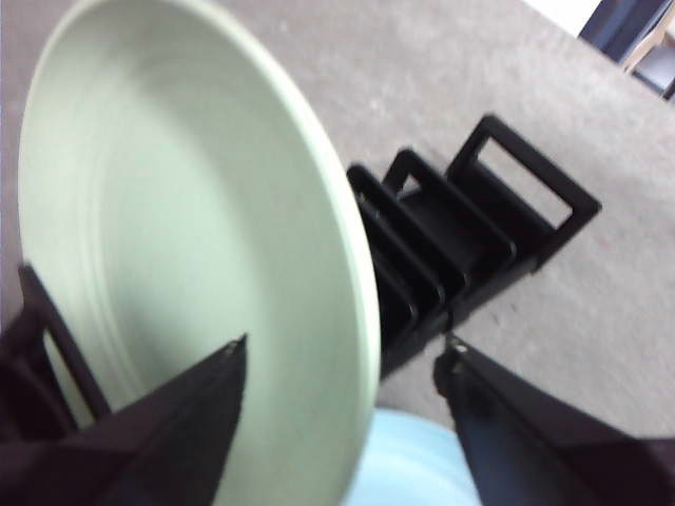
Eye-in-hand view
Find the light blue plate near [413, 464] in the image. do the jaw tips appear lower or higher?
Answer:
The jaw tips are higher in the image.
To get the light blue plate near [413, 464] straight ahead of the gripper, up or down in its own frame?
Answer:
Move down.
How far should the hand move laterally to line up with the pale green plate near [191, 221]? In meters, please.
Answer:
About 0.06 m left, I think.
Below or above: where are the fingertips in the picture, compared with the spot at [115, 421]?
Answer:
The fingertips appear above the spot at [115, 421] in the picture.
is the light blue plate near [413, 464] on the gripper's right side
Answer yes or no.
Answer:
yes
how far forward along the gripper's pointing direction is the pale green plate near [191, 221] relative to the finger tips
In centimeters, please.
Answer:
About 7 cm along the axis.
